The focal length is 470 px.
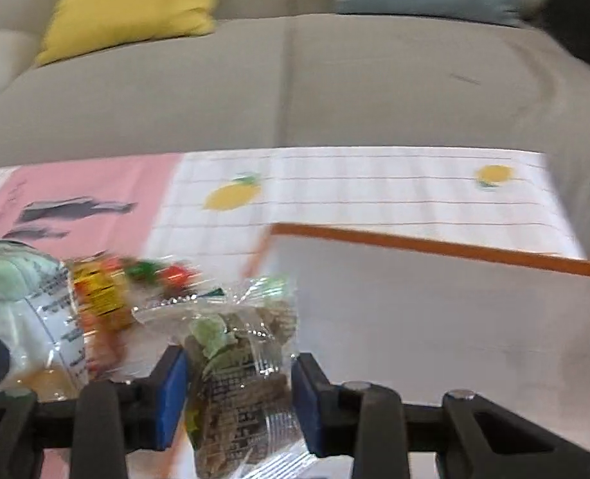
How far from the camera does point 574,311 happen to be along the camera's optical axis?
33.9 cm

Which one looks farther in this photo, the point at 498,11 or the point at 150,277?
the point at 498,11

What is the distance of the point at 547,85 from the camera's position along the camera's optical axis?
734 mm

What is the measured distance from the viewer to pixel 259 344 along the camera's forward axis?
0.14 metres

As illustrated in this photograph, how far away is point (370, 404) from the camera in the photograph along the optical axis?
0.09 metres

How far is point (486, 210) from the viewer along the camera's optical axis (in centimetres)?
53.2

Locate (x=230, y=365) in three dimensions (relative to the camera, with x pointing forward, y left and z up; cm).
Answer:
(13.5, 1.8, -3.6)

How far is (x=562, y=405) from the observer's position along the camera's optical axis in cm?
34.3

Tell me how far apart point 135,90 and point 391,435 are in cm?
84.9

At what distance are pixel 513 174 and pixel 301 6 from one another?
2.654 ft

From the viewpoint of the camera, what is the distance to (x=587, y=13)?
0.81m

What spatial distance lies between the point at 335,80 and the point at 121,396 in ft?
2.52

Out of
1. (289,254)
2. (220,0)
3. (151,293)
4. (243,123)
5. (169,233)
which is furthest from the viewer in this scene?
(220,0)

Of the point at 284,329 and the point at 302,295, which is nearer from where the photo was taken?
the point at 284,329

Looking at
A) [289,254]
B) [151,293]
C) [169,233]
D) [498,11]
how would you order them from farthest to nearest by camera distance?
[498,11]
[169,233]
[151,293]
[289,254]

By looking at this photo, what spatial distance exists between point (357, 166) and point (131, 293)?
317 millimetres

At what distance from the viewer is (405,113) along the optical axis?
695 mm

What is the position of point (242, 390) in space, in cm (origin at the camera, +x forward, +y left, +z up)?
(13.2, 1.4, -4.3)

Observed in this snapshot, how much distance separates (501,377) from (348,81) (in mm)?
561

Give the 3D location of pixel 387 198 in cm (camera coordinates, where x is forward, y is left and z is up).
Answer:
(55.6, -10.9, 4.8)

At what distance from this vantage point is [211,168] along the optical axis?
0.62 meters

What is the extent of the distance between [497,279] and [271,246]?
0.17m

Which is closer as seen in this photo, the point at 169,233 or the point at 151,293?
the point at 151,293
